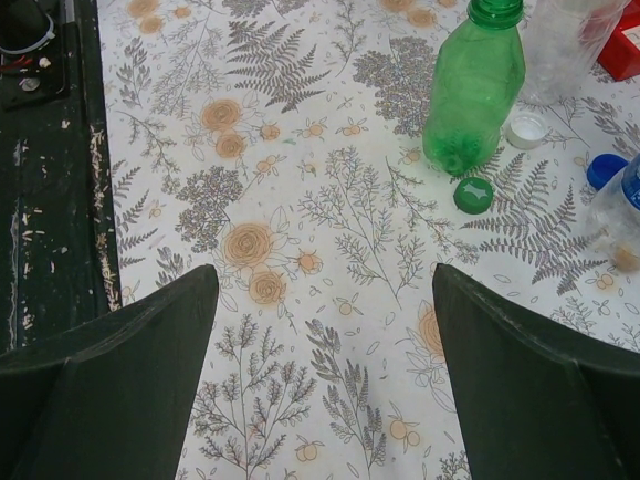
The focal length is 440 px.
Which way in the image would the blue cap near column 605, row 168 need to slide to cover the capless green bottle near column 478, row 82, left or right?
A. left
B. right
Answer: A
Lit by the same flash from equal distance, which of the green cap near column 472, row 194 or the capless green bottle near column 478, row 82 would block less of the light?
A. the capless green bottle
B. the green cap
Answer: B
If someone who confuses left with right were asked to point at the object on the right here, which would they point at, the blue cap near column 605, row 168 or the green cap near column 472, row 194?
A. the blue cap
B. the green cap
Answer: B
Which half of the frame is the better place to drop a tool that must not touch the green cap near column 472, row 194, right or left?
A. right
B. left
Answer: B
